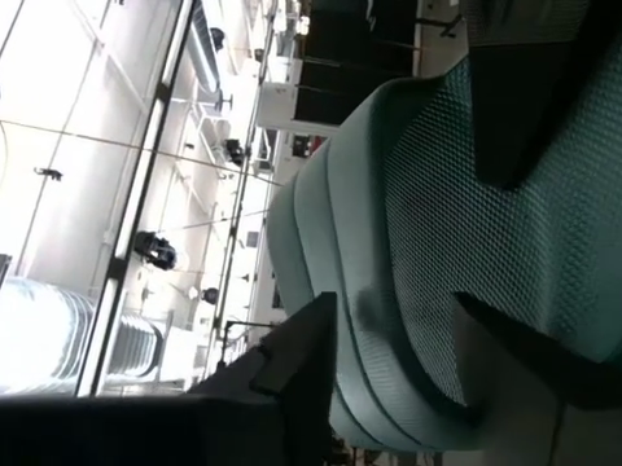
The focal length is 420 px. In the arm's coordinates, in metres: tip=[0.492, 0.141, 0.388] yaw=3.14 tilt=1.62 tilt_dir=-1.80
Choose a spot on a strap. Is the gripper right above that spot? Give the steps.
Strap: pixel (521, 114)
Going straight down, the gripper lands at: (394, 309)
Offset right in the picture ≈ 0.052 m
Offset up in the picture ≈ -0.012 m (measured in the arm's xy plane; from this camera angle, the point appears above the landing spot)
Picture right, in the arm's axes = (cos(yaw), sin(yaw)) = (cos(3.14), sin(3.14)) = (-1.000, 0.002)
Picture up, in the arm's axes = (-sin(yaw), cos(yaw)) = (-0.002, -1.000)
Move = offset right × picture right + offset up × picture up = 0.052 × (-1.000, 0.002) + (-0.012) × (-0.002, -1.000) = (-0.052, 0.012) m
New position = tip + move = (0.492, 0.141) + (-0.052, 0.012) = (0.440, 0.153) m
Distance to move = √((-0.052)² + 0.012²) = 0.053 m
Lined up (within 0.02 m)? 0.053 ≥ 0.02, so no
